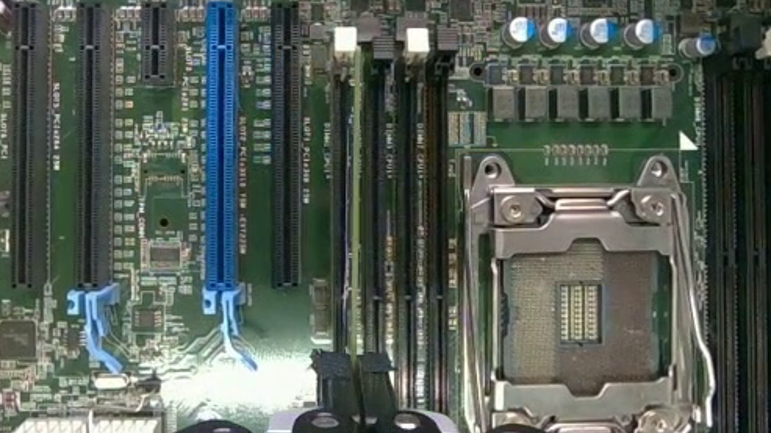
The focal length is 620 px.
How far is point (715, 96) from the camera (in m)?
0.20
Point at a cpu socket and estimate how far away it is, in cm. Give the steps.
Pixel: (585, 350)
Opposite edges: (462, 311), (698, 311)
Size in pixels = 698 - 462 = 236 px
Physical size: about 7.8 cm
Distance = focal length * physical size / size in pixels = 620 * 7.8 / 236 = 20.5 cm
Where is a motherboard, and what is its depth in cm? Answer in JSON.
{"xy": [224, 132], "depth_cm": 19.6}
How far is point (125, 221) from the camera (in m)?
0.20
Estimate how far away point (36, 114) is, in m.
0.20
